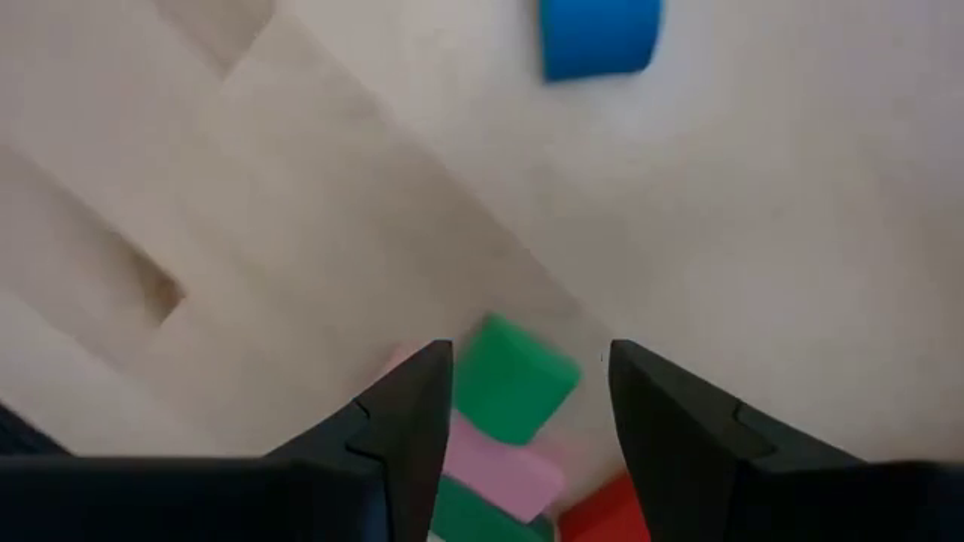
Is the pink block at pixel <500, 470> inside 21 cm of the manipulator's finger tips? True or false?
true
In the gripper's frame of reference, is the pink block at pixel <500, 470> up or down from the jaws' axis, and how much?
3 in down
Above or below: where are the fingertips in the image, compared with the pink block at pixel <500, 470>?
above
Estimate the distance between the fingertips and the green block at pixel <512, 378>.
2 in
